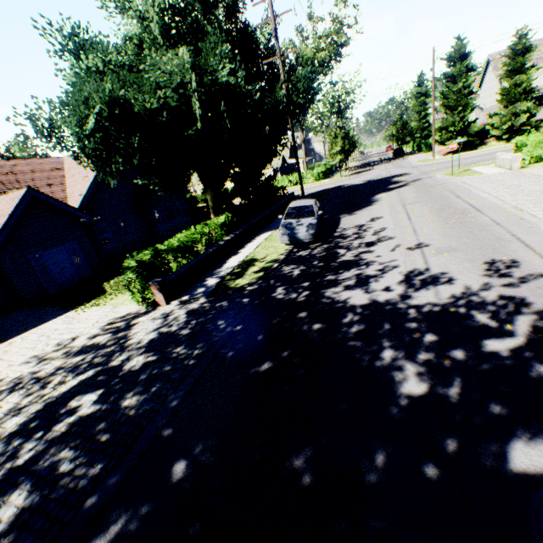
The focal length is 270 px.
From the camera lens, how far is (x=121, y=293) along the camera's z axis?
12039 millimetres

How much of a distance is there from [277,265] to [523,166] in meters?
20.0

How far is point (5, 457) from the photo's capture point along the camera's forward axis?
15.9ft

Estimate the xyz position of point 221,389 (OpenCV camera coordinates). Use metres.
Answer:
(-0.96, 2.29, 5.24)

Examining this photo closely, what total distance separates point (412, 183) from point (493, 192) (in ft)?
27.3

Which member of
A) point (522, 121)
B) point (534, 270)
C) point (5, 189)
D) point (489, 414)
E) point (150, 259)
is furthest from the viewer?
point (522, 121)

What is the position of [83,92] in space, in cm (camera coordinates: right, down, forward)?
(-785, -750, 1134)

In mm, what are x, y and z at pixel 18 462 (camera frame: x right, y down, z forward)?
(-4340, 3278, 4652)

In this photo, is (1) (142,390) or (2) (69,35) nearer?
(1) (142,390)

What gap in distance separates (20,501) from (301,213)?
1244 centimetres

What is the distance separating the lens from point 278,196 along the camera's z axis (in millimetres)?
22844

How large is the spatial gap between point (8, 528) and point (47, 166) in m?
22.8

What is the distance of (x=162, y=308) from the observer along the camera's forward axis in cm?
956

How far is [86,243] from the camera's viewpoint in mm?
16141

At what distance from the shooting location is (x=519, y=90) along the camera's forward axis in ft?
97.1

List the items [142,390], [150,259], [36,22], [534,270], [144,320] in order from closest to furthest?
1. [142,390]
2. [534,270]
3. [144,320]
4. [150,259]
5. [36,22]

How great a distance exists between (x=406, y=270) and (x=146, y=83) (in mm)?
13289

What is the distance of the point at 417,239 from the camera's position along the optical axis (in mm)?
10328

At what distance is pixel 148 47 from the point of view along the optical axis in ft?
41.8

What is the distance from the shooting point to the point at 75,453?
14.9ft

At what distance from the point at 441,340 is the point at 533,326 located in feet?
5.38

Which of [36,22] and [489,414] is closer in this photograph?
[489,414]

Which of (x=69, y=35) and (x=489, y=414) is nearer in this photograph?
(x=489, y=414)
